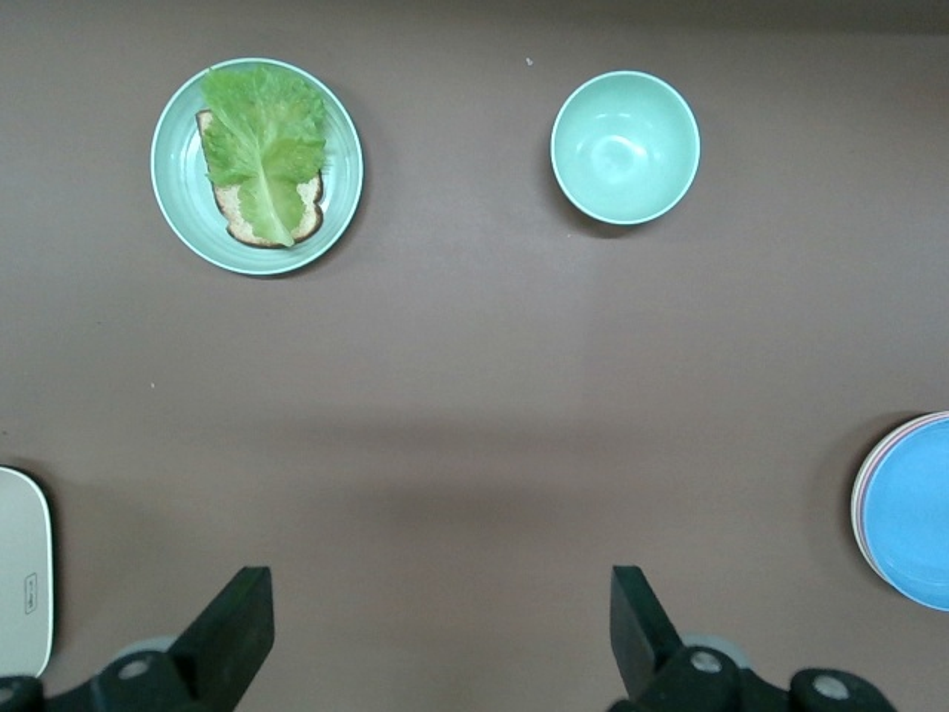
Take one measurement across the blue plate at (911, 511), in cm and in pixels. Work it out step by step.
True size ~ 16.8 cm
Edges: (899, 426), (899, 592)
Size in the image = 592 - 426 = 166 px
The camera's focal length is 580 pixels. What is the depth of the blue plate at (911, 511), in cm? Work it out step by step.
Depth = focal length * true size / size in the image = 580 * 16.8 / 166 = 58.7 cm
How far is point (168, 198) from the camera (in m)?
0.549
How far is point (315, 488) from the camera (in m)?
0.594
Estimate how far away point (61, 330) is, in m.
0.578
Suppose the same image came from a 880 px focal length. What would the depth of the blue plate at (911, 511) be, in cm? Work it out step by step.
Depth = focal length * true size / size in the image = 880 * 16.8 / 166 = 89.1 cm
